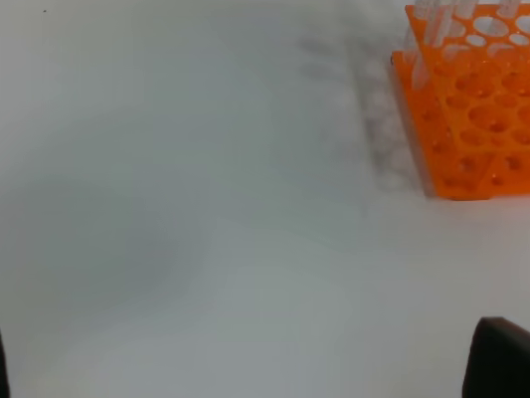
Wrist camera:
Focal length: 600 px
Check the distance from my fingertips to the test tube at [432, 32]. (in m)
0.376 m
